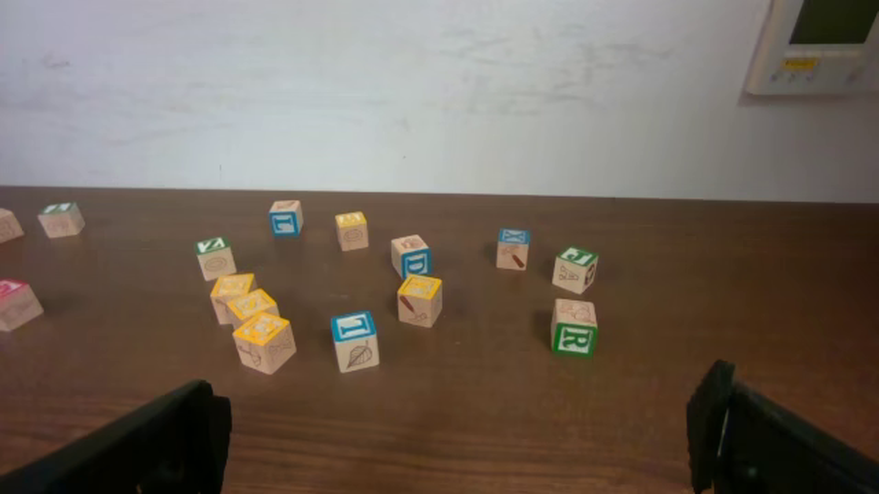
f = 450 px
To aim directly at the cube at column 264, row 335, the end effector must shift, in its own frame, down.
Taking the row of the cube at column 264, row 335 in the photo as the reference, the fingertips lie below it.
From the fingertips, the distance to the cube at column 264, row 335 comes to 266 mm.
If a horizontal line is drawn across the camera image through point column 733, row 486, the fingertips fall above it.
